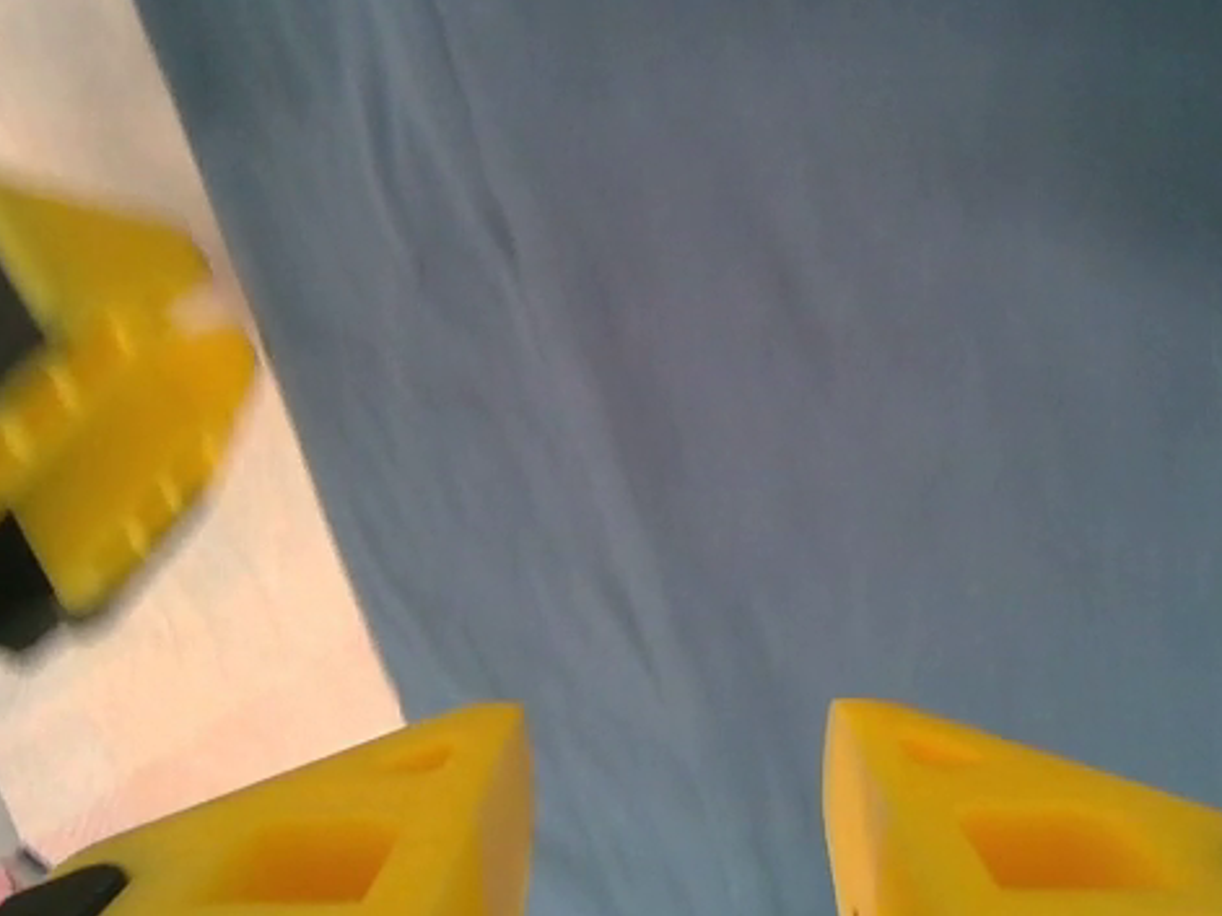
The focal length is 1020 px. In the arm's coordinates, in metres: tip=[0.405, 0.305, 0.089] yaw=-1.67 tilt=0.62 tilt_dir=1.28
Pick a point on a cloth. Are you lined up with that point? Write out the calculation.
Cloth: pixel (828, 211)
Going straight down, the gripper lands at: (963, 461)
Error right in the image ≈ -0.024 m
Error up in the image ≈ 0.035 m
Image right, in the arm's axes = (cos(yaw), sin(yaw)) = (cos(-1.67), sin(-1.67)) = (-0.099, -0.995)
Image up, in the arm's axes = (-sin(yaw), cos(yaw)) = (0.995, -0.099)
Move = error right × image right + error up × image up = -0.024 × (-0.099, -0.995) + 0.035 × (0.995, -0.099) = (0.037, 0.020) m
Target = tip + move = (0.405, 0.305) + (0.037, 0.020) = (0.442, 0.325) m
Length of the move = √(0.037² + 0.020²) = 0.042 m
Lined up (within 0.02 m)? 0.042 ≥ 0.02, so no
